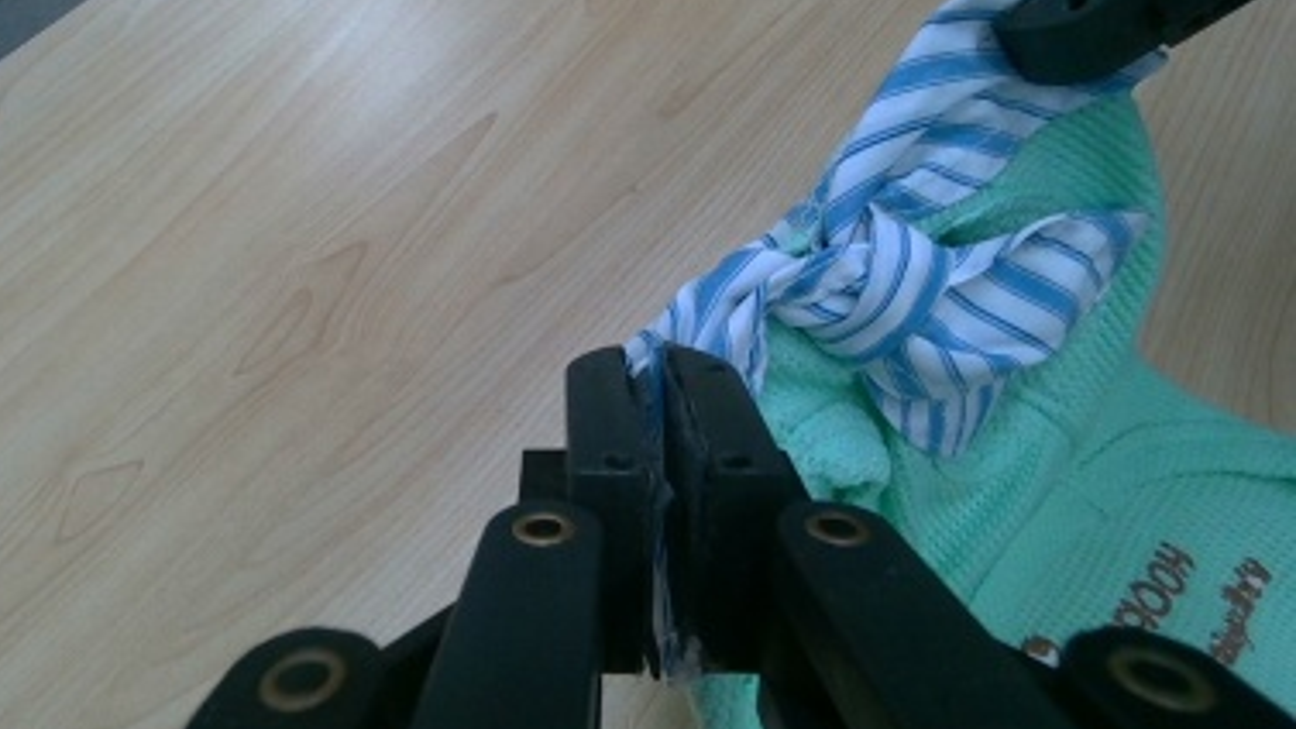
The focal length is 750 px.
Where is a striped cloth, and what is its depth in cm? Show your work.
Pixel: (943, 318)
Opposite edges: (836, 156), (1050, 356)
Apparent size = sqrt((1050 - 836)^2 + (356 - 156)^2) = 293 px
Actual size: about 4.5 cm
Depth = focal length * actual size / apparent size = 750 * 4.5 / 293 = 11.5 cm
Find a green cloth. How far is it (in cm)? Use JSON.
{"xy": [1105, 517], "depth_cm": 20.6}
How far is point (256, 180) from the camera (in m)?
0.273
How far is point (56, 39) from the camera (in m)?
0.307
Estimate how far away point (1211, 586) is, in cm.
19.6
